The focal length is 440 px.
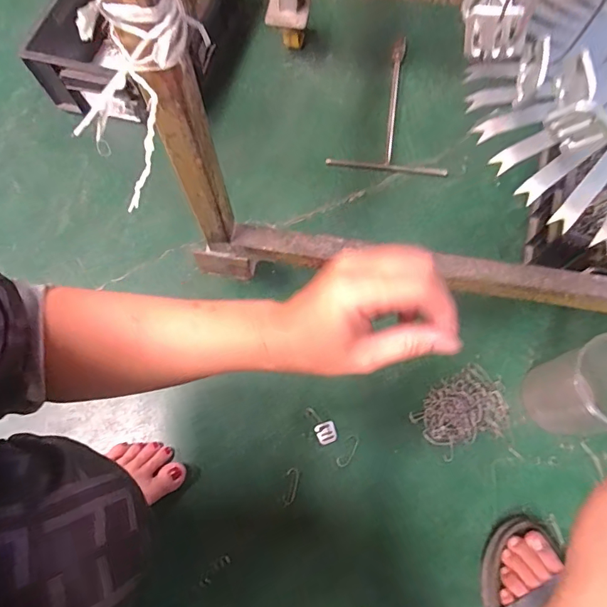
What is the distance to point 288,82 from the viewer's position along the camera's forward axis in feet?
2.68

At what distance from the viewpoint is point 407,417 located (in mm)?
596

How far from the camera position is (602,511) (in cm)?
15.1

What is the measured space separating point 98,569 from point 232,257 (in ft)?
1.16

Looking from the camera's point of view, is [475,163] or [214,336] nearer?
[214,336]

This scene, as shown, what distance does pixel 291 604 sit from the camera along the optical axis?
0.53 meters

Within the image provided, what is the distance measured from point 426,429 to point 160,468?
0.35 m

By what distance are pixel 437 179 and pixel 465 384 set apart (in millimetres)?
343

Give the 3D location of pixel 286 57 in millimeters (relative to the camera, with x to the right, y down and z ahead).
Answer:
(-32, -468, 843)

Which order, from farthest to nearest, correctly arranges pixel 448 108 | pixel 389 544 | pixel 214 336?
pixel 448 108 > pixel 389 544 > pixel 214 336

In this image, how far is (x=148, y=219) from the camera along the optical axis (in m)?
0.71

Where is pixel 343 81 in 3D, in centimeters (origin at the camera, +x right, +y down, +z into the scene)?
(7.1, -39.8, 79.5)

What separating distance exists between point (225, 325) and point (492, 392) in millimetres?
450

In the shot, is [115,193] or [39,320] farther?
[115,193]

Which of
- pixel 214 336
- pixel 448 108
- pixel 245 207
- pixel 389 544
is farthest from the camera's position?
pixel 448 108

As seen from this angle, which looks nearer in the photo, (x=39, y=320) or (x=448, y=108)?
(x=39, y=320)

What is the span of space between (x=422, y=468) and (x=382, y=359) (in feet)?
1.22

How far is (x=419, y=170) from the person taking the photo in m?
0.74

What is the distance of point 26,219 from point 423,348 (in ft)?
2.29

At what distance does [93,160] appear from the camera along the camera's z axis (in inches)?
29.42

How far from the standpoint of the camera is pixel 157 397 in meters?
0.60

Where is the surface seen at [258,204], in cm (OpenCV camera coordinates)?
(-7.0, -15.5, 69.5)

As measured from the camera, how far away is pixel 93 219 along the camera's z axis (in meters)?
0.70
